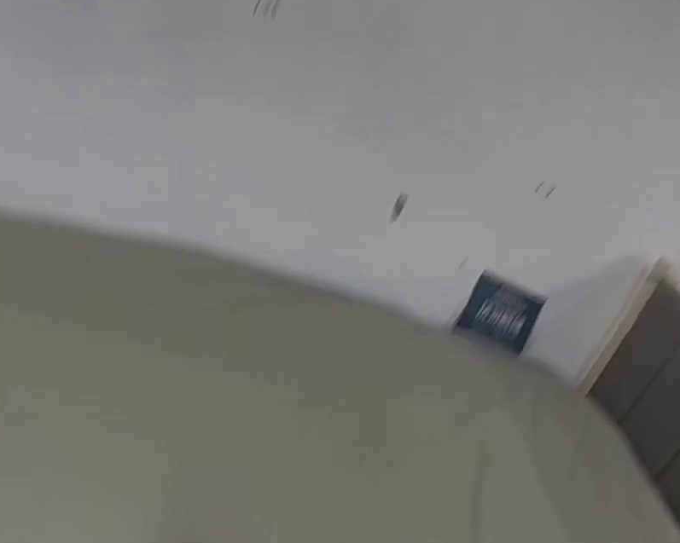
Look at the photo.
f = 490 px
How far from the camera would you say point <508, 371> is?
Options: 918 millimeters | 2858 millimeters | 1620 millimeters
918 millimeters
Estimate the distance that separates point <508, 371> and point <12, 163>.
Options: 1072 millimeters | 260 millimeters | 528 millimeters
1072 millimeters
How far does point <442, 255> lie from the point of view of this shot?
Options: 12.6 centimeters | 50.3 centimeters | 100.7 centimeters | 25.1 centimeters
100.7 centimeters
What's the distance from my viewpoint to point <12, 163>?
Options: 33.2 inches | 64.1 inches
33.2 inches
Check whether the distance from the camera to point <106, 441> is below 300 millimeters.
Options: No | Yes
No
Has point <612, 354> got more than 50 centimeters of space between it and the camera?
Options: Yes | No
Yes
